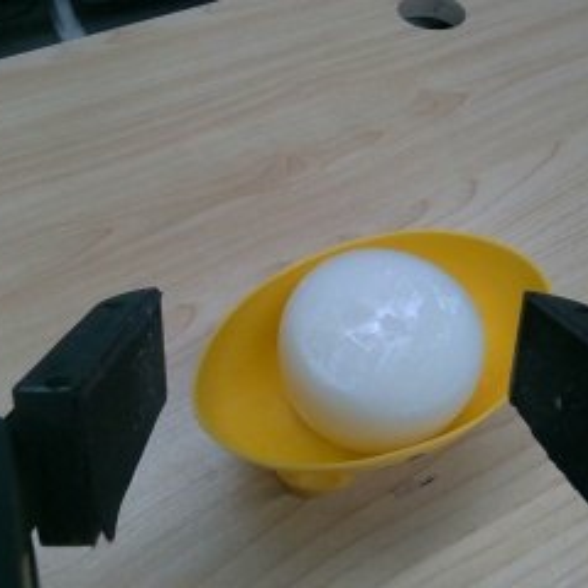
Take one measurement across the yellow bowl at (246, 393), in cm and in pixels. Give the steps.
Actual size ≈ 12.7 cm
Edge pixels: (199, 421), (548, 283)
Apparent size = √((548 - 199)² + (421 - 283)²) = 375 px
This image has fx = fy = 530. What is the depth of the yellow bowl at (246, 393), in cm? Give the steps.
Distance from the camera = focal length × actual size / apparent size = 530 × 12.7 / 375 = 17.9 cm
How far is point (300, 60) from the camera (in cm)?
35.3
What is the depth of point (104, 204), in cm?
27.7
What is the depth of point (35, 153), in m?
0.298
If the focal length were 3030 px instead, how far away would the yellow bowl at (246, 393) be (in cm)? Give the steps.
Distance from the camera = focal length × actual size / apparent size = 3030 × 12.7 / 375 = 102.6 cm
